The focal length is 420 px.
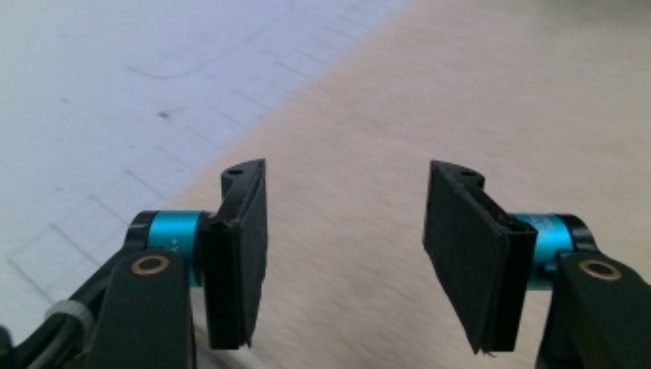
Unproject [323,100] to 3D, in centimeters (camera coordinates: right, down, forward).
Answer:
(-0.1, -5.0, 24.4)

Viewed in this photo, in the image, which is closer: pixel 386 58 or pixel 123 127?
pixel 123 127

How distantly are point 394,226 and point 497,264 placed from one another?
11.7 cm

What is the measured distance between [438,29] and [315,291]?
0.763 feet

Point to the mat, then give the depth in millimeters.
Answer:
[77,69], 242 millimeters

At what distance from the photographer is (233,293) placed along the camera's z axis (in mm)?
77

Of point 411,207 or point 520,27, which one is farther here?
point 520,27

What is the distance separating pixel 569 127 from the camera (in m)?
0.250

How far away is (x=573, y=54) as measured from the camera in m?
0.306

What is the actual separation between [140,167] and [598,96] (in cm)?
28.2

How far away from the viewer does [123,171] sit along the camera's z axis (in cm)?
19.5

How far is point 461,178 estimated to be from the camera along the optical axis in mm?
95

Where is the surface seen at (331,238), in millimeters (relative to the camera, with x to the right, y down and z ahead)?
(2, 23, 183)

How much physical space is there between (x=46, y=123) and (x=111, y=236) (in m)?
0.087

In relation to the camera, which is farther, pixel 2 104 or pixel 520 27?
pixel 520 27

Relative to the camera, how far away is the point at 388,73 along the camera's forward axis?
0.269 m

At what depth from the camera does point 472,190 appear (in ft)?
0.292

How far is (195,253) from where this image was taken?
7.9cm

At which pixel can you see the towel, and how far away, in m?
(497, 79), 0.276 m
